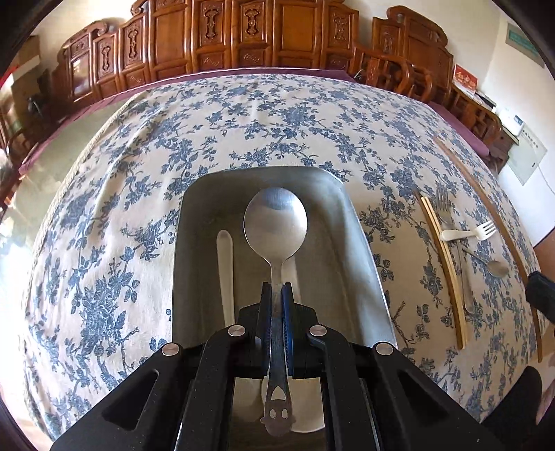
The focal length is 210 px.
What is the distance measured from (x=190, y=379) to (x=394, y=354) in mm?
76

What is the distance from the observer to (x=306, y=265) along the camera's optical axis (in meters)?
0.176

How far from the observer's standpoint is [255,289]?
163mm

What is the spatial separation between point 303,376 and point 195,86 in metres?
0.594

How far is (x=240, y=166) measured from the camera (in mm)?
240

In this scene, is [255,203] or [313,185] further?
[313,185]

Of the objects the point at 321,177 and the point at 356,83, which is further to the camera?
the point at 356,83

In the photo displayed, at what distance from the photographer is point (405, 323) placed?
151 mm

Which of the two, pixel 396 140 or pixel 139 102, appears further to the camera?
pixel 139 102

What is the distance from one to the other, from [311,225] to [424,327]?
0.483 feet

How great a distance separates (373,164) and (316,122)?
122 millimetres

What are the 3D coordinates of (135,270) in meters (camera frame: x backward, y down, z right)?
(-0.163, 0.032, -0.131)

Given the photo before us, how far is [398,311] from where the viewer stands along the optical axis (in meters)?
0.158

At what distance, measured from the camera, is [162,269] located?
0.546 feet

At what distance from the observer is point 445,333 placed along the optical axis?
0.143 meters

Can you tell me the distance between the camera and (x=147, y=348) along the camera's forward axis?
12.9 cm

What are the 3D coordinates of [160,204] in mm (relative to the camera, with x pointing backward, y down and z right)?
(-204, -34, -126)

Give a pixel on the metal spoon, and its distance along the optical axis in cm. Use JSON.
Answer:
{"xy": [275, 222], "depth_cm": 13.9}

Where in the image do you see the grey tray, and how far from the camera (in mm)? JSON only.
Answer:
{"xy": [357, 250], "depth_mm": 142}
